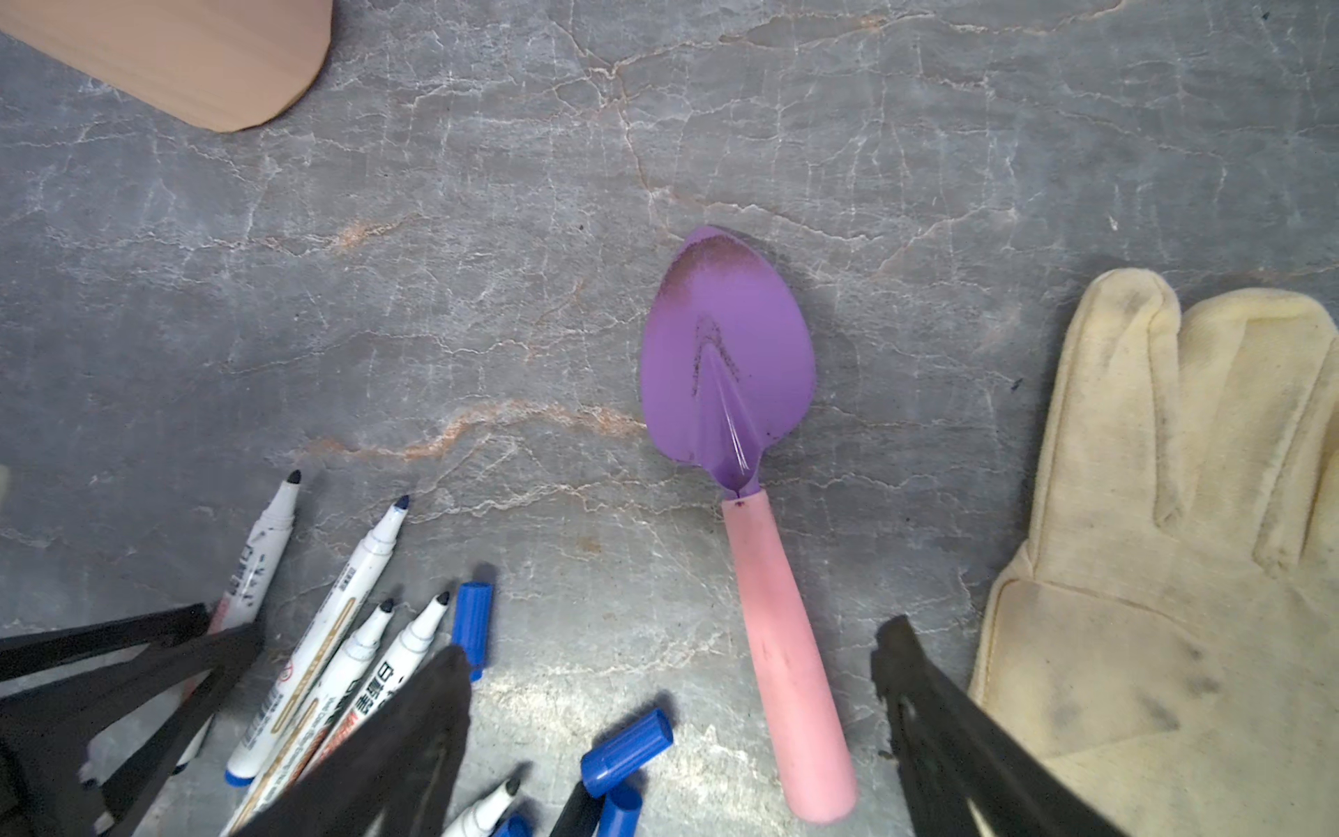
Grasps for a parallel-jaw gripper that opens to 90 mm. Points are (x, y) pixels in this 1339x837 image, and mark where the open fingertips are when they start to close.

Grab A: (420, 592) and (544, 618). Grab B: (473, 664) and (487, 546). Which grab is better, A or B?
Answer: B

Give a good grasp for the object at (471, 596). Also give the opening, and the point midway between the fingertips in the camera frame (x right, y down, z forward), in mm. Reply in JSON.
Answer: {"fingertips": [[474, 648], [494, 560]], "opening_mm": 34, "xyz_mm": [-82, 79, 198]}

